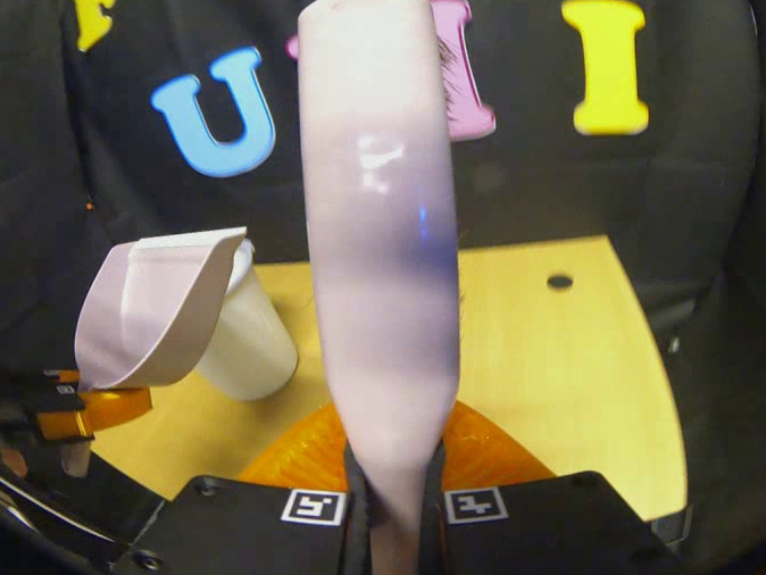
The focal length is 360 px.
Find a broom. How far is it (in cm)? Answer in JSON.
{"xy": [376, 255], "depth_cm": 7.8}
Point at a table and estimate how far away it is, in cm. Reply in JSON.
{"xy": [565, 368], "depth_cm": 46.4}
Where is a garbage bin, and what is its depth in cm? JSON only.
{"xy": [248, 338], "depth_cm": 48.1}
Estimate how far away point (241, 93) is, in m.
0.660
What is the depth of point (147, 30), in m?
0.589
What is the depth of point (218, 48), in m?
0.605
